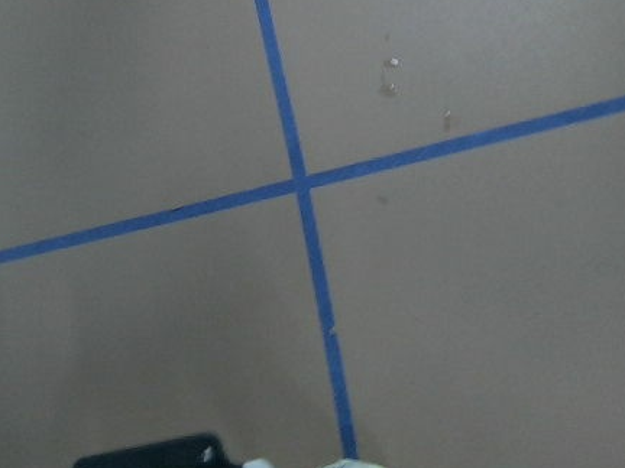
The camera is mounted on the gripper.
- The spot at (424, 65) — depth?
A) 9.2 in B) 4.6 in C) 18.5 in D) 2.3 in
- C
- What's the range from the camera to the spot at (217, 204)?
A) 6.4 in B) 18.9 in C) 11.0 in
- B
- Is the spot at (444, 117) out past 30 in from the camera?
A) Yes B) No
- B
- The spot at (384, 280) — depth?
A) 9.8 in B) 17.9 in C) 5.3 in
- B
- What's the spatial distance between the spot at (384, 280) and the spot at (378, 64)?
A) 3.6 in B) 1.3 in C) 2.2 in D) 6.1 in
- D
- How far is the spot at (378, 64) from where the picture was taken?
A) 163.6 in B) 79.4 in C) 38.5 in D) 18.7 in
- D
